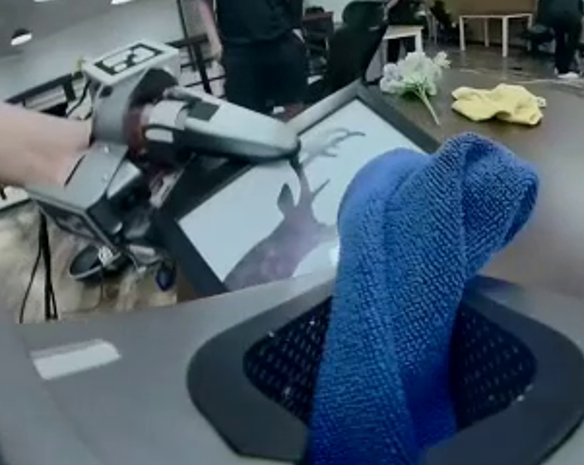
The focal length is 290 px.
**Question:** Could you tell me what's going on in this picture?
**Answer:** A blue cloth is draped over a dark mesh-lined opening in the foreground, with a gripper device, a framed picture, flowers, a yellow cloth and people in a room behind it.

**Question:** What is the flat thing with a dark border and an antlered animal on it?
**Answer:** It's a framed picture of a deer.

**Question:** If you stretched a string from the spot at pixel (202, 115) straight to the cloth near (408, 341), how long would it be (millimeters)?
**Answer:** 182 mm

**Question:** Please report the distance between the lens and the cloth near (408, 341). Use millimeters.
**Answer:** 83 mm

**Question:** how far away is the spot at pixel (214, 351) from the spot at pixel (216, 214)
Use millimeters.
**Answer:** 139 mm

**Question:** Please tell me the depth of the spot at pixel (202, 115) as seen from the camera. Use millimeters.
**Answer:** 196 mm

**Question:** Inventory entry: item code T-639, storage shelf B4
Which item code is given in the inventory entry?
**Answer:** T-639

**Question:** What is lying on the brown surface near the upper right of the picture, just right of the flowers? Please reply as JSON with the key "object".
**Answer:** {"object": "yellow cloth"}

